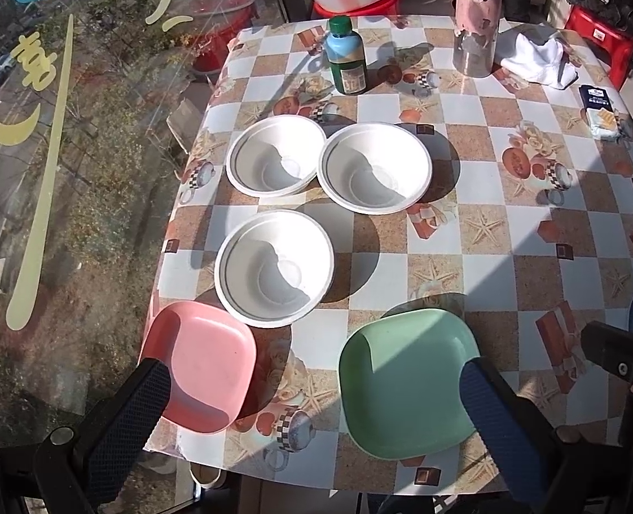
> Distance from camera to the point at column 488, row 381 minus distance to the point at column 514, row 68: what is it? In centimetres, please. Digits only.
-35.4
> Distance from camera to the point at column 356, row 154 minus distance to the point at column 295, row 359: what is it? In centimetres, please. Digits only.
6.3
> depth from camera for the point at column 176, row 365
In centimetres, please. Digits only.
38.0
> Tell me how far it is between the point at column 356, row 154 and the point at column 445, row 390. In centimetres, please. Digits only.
29.7
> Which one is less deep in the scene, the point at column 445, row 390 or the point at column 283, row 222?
point at column 445, row 390
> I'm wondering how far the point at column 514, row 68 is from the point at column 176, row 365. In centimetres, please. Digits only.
67.1
